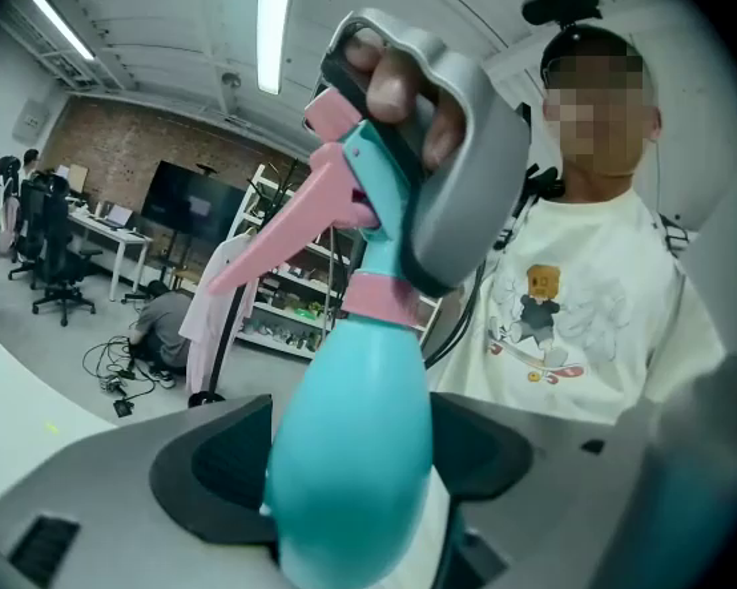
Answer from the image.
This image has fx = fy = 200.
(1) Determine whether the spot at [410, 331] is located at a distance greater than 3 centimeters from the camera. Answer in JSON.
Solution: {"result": true}
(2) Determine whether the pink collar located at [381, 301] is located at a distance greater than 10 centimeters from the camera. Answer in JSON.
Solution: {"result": false}
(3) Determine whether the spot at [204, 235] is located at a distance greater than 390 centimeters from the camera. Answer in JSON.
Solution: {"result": false}
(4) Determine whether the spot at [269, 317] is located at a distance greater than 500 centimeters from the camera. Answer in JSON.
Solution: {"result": false}
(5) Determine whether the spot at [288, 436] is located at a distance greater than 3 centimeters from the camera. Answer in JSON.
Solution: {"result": true}
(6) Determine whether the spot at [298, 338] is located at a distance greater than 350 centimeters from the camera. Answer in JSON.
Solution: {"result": false}
